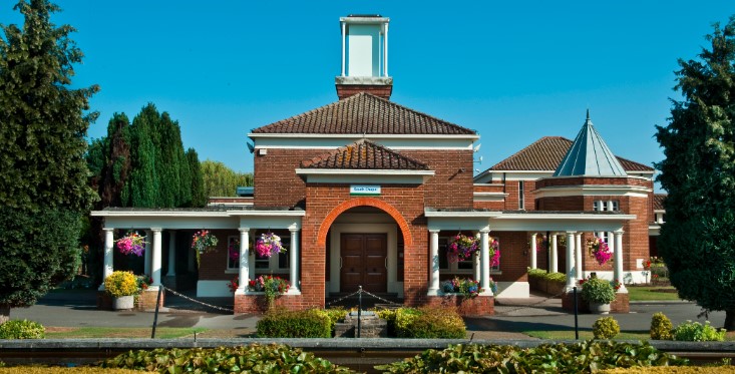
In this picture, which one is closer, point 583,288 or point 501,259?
point 583,288

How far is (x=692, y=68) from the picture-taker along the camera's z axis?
16797 millimetres

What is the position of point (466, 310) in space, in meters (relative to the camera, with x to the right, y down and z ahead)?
(3.26, 4.06, 21.02)

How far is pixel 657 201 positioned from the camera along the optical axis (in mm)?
50812

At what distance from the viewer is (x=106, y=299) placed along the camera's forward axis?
2242 centimetres

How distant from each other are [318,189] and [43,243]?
8098mm

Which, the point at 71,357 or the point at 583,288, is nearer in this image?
the point at 71,357

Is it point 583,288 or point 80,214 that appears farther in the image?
point 583,288

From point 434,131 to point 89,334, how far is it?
15062 millimetres

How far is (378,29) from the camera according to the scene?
31.8 metres

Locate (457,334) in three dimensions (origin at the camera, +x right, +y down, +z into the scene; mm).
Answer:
(2064, 3372, 14617)

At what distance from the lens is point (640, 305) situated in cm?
2534

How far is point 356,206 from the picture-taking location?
20234mm

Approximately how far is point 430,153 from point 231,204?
36.0 feet

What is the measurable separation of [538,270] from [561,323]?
39.3 ft

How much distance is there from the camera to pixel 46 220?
49.3 ft

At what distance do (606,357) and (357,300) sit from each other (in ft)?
44.5

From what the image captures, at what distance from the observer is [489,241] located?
22656 mm

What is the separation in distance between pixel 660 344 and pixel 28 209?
47.2ft

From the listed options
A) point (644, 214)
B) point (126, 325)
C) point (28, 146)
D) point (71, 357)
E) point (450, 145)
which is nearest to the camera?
point (71, 357)

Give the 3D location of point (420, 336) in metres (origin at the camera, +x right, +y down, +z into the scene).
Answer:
(1.21, 3.40, 14.52)

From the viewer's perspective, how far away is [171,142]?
34.6 m

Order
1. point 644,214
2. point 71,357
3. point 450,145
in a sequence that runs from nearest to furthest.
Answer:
point 71,357 → point 450,145 → point 644,214
